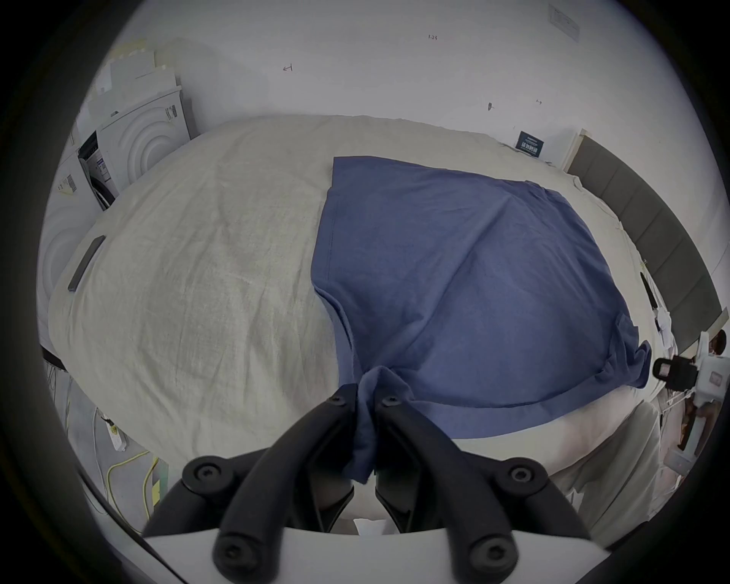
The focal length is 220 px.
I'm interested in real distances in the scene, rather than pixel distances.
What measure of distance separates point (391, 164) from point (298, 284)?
0.316 meters

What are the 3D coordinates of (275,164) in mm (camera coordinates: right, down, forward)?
(-187, -267, 373)

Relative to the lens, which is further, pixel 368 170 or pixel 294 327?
pixel 368 170

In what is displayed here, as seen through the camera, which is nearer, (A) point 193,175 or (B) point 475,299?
(B) point 475,299

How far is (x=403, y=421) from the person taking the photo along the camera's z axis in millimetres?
73

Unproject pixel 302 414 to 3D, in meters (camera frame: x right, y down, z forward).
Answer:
(-0.050, 0.097, 0.151)

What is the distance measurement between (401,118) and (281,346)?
3.693 feet

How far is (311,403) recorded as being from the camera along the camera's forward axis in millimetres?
156

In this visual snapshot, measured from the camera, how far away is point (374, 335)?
0.617ft

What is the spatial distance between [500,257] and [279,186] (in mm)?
366

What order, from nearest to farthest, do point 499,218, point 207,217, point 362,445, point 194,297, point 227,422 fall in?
point 362,445, point 227,422, point 194,297, point 207,217, point 499,218

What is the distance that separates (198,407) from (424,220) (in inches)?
13.59

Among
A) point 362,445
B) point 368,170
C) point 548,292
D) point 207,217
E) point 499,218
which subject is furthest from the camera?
point 368,170

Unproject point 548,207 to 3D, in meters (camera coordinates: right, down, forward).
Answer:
(0.431, -0.203, 0.363)

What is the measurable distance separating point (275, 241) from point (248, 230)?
0.052m

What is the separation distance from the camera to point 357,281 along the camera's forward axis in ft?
0.728

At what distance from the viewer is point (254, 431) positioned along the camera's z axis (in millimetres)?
137

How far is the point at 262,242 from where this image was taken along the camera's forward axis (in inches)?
9.77

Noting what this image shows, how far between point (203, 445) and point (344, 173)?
42.0 cm

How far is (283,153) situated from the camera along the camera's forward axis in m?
0.411

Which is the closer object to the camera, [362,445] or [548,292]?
[362,445]

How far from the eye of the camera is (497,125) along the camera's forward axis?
754 millimetres

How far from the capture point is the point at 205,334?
17.7 cm
